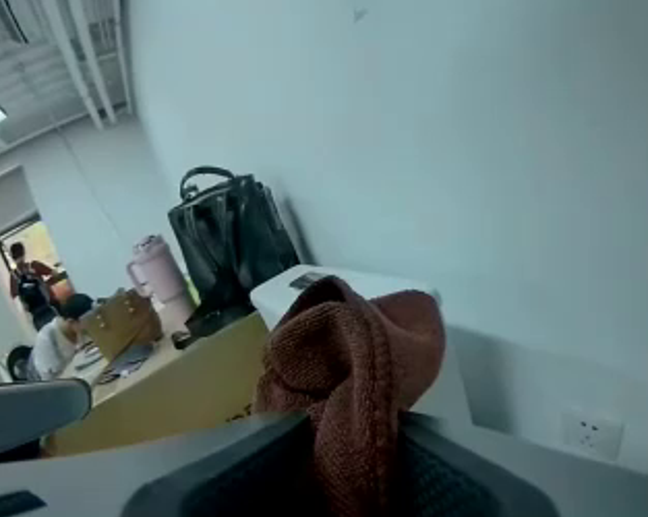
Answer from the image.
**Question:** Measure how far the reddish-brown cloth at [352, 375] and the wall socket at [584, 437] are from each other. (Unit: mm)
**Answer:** 464

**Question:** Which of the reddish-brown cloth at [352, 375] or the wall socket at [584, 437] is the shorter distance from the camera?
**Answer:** reddish-brown cloth

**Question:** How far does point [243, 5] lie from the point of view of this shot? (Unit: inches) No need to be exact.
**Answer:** 21

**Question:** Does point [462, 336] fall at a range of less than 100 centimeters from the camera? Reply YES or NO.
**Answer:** YES

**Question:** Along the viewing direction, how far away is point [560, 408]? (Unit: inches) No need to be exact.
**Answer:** 13

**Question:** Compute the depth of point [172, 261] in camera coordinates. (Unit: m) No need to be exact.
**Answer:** 0.77

